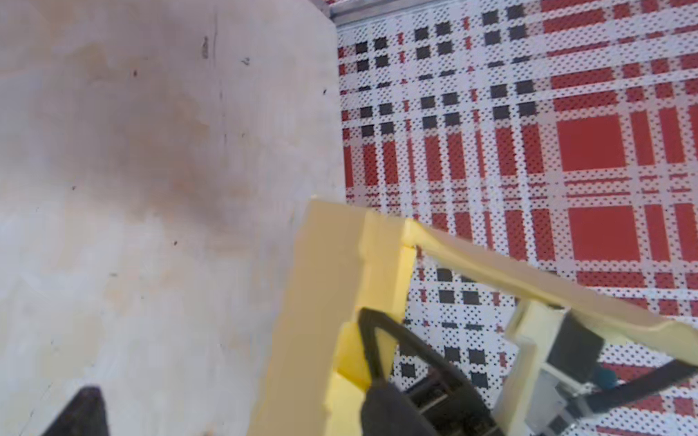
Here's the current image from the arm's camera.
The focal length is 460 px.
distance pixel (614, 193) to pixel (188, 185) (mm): 585
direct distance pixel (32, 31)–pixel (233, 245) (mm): 266
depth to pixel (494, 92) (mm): 769
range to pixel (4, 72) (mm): 229
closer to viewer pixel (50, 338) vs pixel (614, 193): pixel (50, 338)
